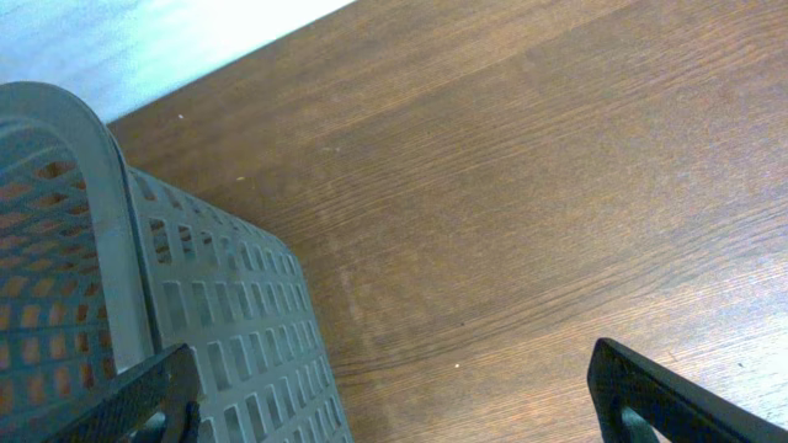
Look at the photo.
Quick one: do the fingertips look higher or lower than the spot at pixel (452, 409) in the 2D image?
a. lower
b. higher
b.
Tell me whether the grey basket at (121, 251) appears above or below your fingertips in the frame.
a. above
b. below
a.
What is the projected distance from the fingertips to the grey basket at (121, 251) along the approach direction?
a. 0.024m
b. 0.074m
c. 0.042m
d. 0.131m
b.
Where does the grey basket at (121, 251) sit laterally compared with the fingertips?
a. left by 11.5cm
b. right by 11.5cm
a.
